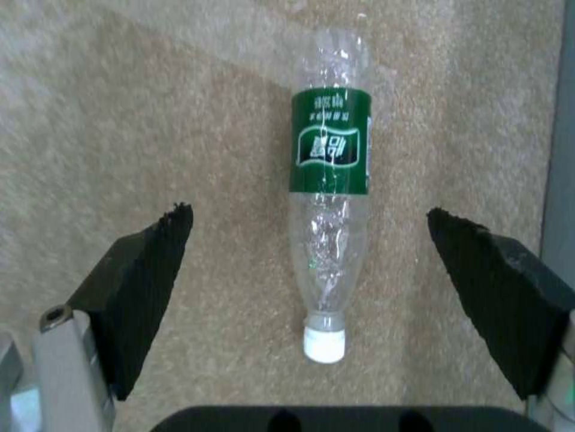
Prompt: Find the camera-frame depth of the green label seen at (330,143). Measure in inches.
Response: About 7.8 in

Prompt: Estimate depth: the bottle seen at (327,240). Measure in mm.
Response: About 207 mm

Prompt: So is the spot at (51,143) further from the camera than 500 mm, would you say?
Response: No

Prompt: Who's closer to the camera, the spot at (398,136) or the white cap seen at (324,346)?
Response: The white cap seen at (324,346)

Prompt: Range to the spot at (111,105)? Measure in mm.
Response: About 231 mm

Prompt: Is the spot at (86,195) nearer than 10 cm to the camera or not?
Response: No

